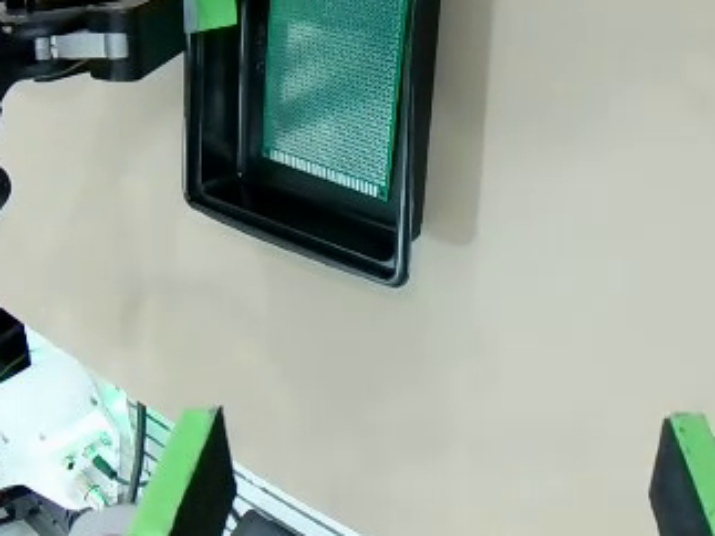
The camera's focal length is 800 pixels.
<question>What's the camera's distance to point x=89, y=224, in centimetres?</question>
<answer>approximately 53.6cm</answer>
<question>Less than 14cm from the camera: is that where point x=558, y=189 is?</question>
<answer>no</answer>
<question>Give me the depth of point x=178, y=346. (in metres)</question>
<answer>approximately 0.502m</answer>
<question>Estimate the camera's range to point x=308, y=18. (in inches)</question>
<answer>approximately 13.7in</answer>
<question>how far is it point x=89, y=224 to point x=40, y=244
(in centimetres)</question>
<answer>approximately 9.2cm</answer>
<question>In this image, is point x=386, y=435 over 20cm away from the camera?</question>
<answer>yes</answer>
